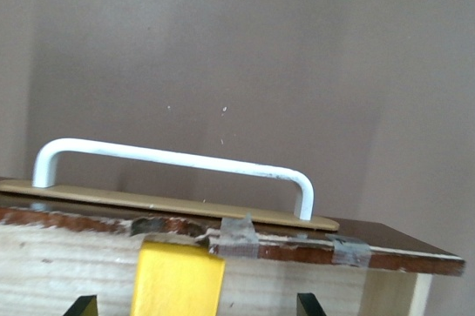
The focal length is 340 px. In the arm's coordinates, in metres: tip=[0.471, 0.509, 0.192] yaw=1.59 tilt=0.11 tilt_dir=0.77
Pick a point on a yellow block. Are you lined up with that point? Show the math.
Yellow block: at (178, 282)
Spot straight below the gripper: (197, 278)
Gap right in the picture ~ -0.010 m
Gap up in the picture ~ -0.002 m
Picture right, in the arm's axes = (cos(yaw), sin(yaw)) = (cos(1.59), sin(1.59)) = (-0.019, 1.000)
Picture up, in the arm's axes = (-sin(yaw), cos(yaw)) = (-1.000, -0.019)
Move = gap right * picture right + gap up * picture up = -0.010 * (-0.019, 1.000) + (-0.002) * (-1.000, -0.019) = (0.002, -0.010) m
Goal = tip + move = (0.471, 0.509) + (0.002, -0.010) = (0.473, 0.499) m
Distance to move = sqrt(0.002**2 + (-0.010)**2) = 0.010 m
Lined up (within 0.02 m)? 0.010 < 0.02, so yes
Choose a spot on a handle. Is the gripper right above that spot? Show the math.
Handle: at (46, 160)
Spot straight below the gripper: (197, 278)
Gap right in the picture ~ -0.083 m
Gap up in the picture ~ 0.064 m
Picture right, in the arm's axes = (cos(yaw), sin(yaw)) = (cos(1.59), sin(1.59)) = (-0.019, 1.000)
Picture up, in the arm's axes = (-sin(yaw), cos(yaw)) = (-1.000, -0.019)
Move = gap right * picture right + gap up * picture up = -0.083 * (-0.019, 1.000) + 0.064 * (-1.000, -0.019) = (-0.062, -0.084) m
Goal = tip + move = (0.471, 0.509) + (-0.062, -0.084) = (0.409, 0.425) m
Distance to move = sqrt((-0.062)**2 + (-0.084)**2) = 0.104 m
Lined up (within 0.02 m)? 0.104 >= 0.02, so no
